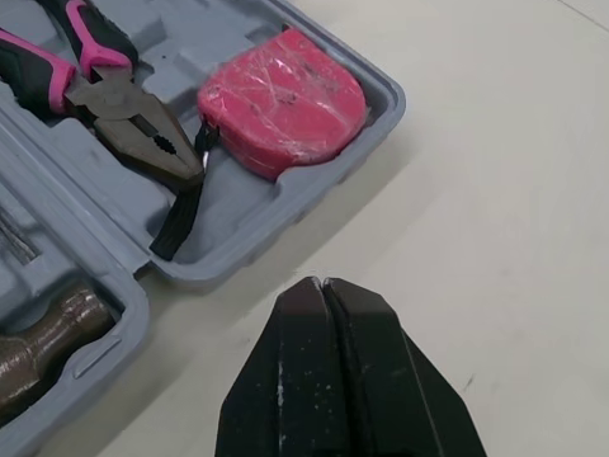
what is distance of point (x=315, y=338) to the camera
Give it in centimetres.
7.0 cm.
Find the pliers. Give the pixel, then the depth in centimetres.
(x=99, y=80), 18.8 cm
If I drew a straight line from the pink tape measure at (x=281, y=100) to point (x=169, y=169), how long would it be? Give it in centimetres.
4.8 cm.
Need depth of point (x=173, y=401) from the camera. Give it in centimetres.
15.2 cm.
